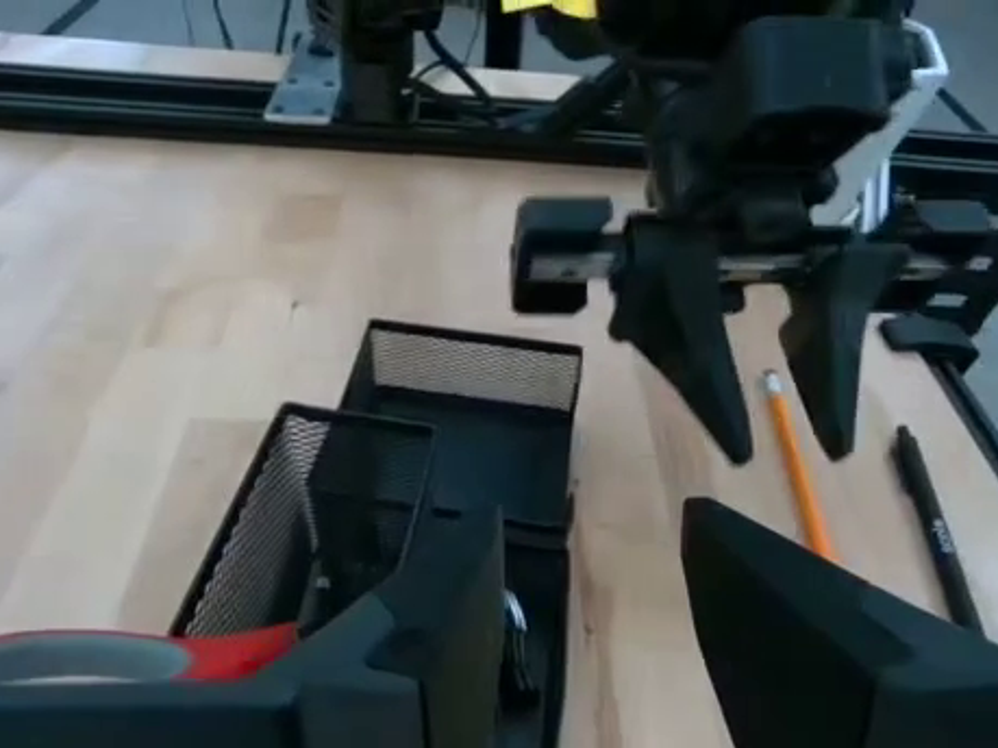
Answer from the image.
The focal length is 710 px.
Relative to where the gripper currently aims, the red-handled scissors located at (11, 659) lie 11.1 cm left and 4.0 cm down.
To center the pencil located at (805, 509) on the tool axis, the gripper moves 12.5 cm right and 11.1 cm down.
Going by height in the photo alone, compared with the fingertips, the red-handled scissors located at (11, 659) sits lower.
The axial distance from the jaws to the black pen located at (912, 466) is 22.9 cm.
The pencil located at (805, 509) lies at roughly 33.8 cm from the camera.
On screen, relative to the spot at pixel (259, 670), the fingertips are higher.
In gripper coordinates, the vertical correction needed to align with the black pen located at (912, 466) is 10.0 cm down.
